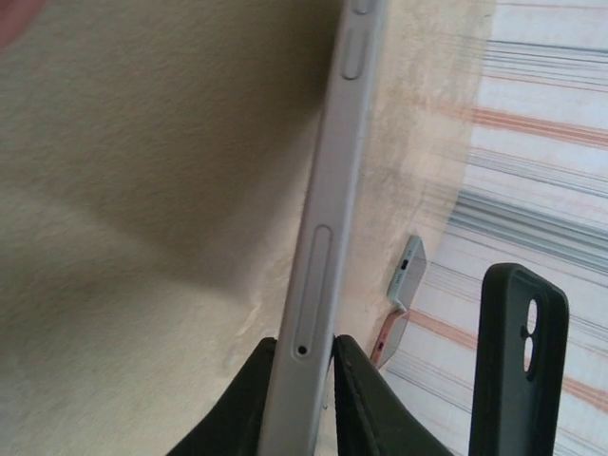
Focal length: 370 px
Measure the straight-line distance from pixel (203, 124) to pixel (122, 383). (in mm)
=> Best guess: 67 mm.
Compare pixel (566, 55) with pixel (122, 383): which one is closer to the camera?
=> That would be pixel (122, 383).
Ranking pixel (249, 228) and pixel (98, 209) by distance from the camera, which comes out farther?
=> Pixel (249, 228) is the more distant one.
how about pixel (203, 124), is it farther than 160 mm from the camera
=> nope
How far is pixel (242, 18) from where the picture was taken? (in mm)
=> Close to 85 mm.
